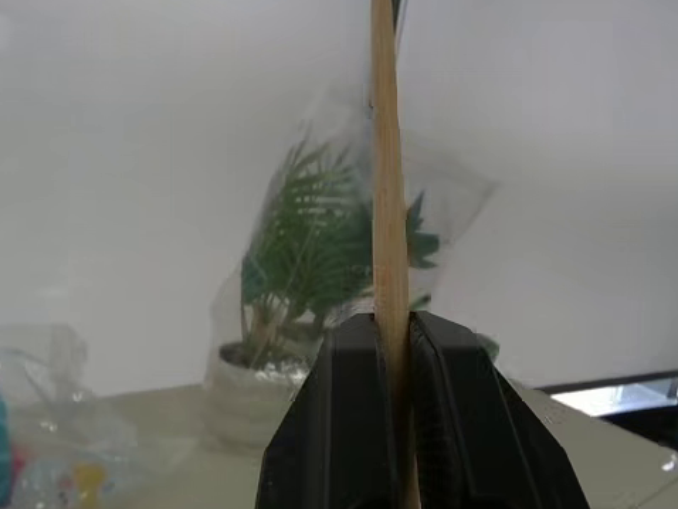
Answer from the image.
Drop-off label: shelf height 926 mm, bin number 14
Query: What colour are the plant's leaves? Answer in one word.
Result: Green
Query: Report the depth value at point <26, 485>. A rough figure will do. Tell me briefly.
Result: I'd say 35cm.
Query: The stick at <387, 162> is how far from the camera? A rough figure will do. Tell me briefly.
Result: Estimated at 10cm.
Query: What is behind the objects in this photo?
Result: A plain, pale wall
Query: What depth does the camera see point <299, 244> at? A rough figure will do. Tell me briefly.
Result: Estimated at 50cm.
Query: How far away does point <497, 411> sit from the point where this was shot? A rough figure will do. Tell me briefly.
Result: It's roughly 7cm from the lens.
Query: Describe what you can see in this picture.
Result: Black gripper fingers hold a long, thin wooden piece upright in the middle of the view. Behind it, a leafy plant in a pale pot is wrapped in clear plastic, standing against a plain, pale wall. At the lower left is some more clear plastic with colourful things in or behind it.
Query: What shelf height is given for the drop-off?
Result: 926 mm
